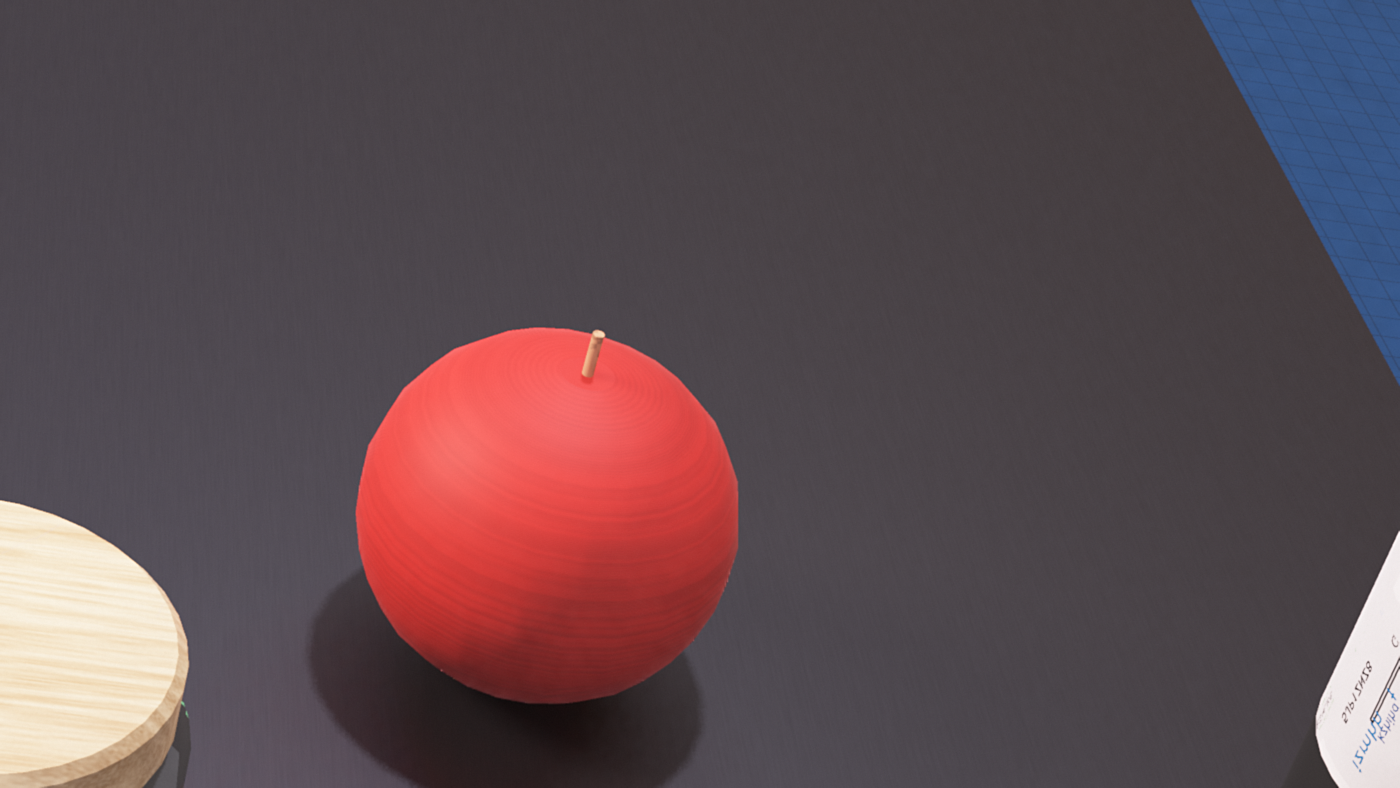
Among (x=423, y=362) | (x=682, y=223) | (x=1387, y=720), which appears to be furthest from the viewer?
(x=682, y=223)

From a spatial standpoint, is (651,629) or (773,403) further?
(773,403)

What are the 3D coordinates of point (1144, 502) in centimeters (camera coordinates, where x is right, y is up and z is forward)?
(11.3, -2.8, 81.0)

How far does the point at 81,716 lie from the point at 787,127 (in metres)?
0.453

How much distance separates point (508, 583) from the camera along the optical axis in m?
0.642

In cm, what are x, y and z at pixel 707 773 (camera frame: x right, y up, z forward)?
(0.2, -8.2, 68.2)

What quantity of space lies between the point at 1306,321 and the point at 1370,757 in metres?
0.270

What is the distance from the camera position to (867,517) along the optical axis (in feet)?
2.541

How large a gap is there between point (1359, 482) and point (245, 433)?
0.983 ft

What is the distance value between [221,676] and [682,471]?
108mm

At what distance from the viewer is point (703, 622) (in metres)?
0.672

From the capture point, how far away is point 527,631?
64.6 cm

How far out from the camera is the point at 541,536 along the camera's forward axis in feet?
2.097

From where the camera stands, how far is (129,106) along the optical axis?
845 mm

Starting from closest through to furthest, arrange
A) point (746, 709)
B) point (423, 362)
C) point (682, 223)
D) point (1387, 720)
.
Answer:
1. point (1387, 720)
2. point (746, 709)
3. point (423, 362)
4. point (682, 223)

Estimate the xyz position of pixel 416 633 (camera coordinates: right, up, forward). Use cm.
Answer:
(-5.9, -5.0, 65.9)

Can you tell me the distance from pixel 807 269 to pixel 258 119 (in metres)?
0.154

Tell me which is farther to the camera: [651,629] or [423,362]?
[423,362]

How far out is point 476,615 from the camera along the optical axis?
0.646 meters

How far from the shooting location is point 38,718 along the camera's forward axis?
50.6 centimetres

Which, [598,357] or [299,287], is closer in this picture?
[598,357]

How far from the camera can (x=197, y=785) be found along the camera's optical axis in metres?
0.641

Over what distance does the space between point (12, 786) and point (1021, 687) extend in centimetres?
30.1
